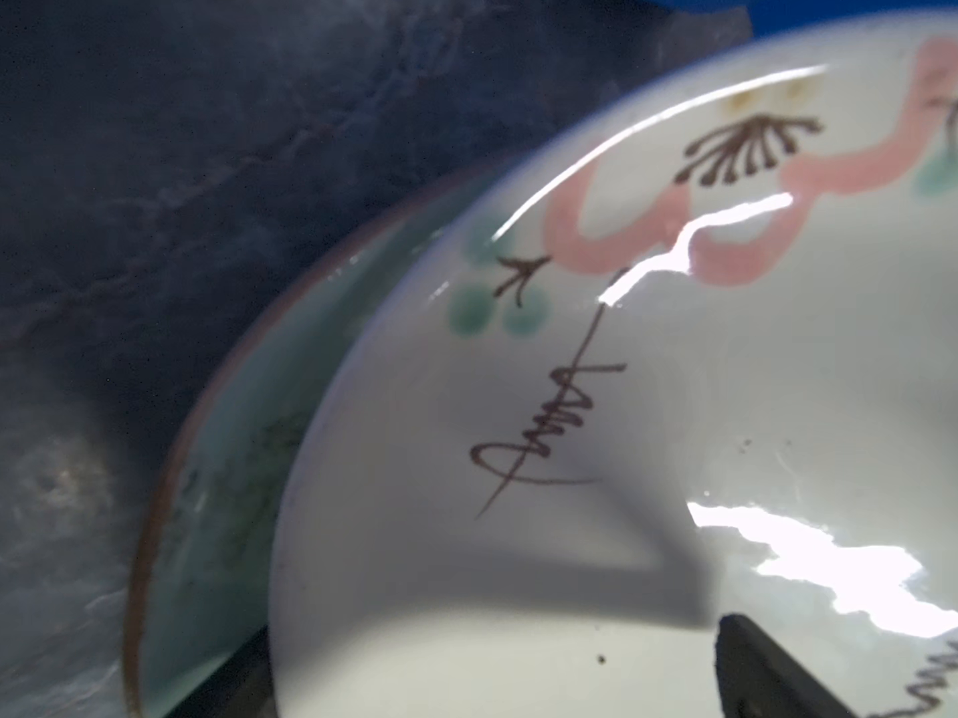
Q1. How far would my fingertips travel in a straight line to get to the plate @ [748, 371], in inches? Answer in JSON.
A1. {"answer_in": 2.8}

